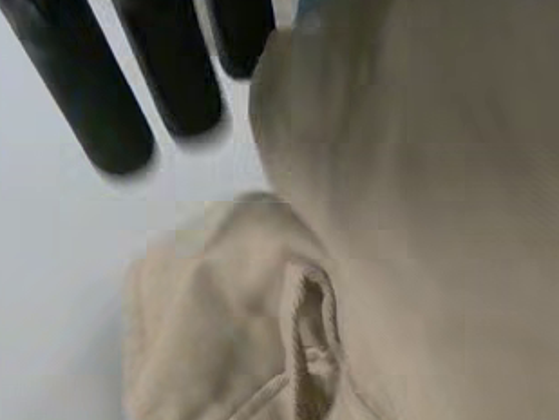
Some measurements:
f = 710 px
distance from camera to the spot at pixel [80, 348]? Reply in plain English. Close to 49.0 centimeters.
Give me the range from the camera to the spot at pixel [24, 299]. Reply in plain English. About 49.7 centimeters from the camera.
What depth does the camera see the spot at pixel [20, 352] at? Reply in plain English. Looks like 48.8 centimeters.
Tell me the distance between the camera and the spot at pixel [80, 406]. Reply in plain English. It's 48.0 centimeters away.
How far apart are the spot at pixel [15, 178] and the spot at pixel [80, 348] in real space, point to point? Reply in plain English. 12.4 centimeters or so.
please estimate depth for the spot at pixel [46, 178]
Reply in plain English. 50.7 centimeters from the camera.
Determine whether the spot at pixel [15, 178] is positioned at a distance of less than 110 centimeters from the camera. yep
